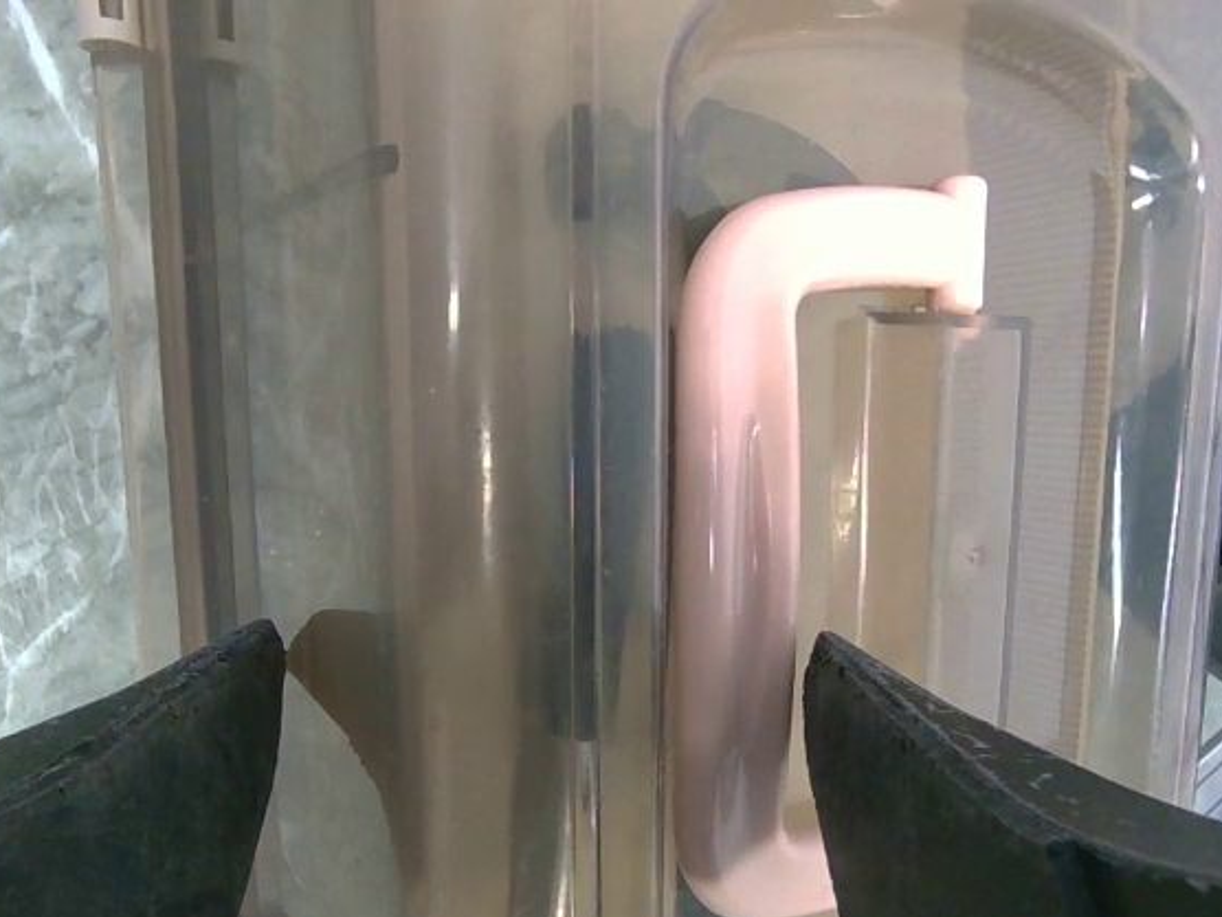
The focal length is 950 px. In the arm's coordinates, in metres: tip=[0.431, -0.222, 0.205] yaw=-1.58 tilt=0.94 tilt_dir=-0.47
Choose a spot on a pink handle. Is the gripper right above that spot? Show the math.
Pink handle: pixel (741, 553)
Going straight down, the gripper lands at: (545, 645)
Gap right in the image ≈ 0.013 m
Gap up in the image ≈ 0.016 m
Image right, in the arm's axes = (cos(yaw), sin(yaw)) = (cos(-1.58), sin(-1.58)) = (-0.009, -1.000)
Image up, in the arm's axes = (-sin(yaw), cos(yaw)) = (1.000, -0.009)
Move = gap right × image right + gap up × image up = 0.013 × (-0.009, -1.000) + 0.016 × (1.000, -0.009) = (0.016, -0.013) m
Goal = tip + move = (0.431, -0.222) + (0.016, -0.013) = (0.447, -0.235) m
Length of the move = √(0.016² + (-0.013)²) = 0.021 m
Lined up (within 0.02 m)? 0.021 ≥ 0.02, so no
